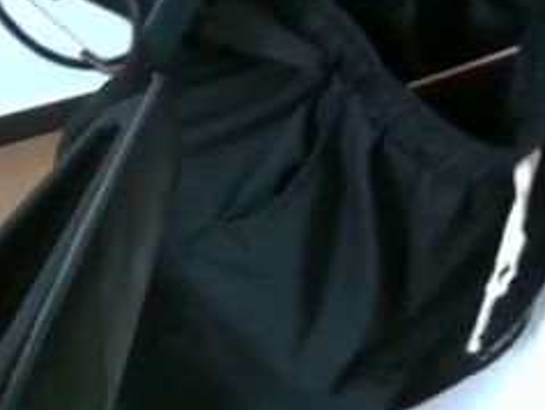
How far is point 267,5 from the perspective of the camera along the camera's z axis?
1.245 feet

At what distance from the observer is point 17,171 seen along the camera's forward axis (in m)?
1.971

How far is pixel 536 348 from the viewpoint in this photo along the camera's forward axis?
2.871 ft

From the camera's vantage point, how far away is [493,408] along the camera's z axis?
0.971 metres
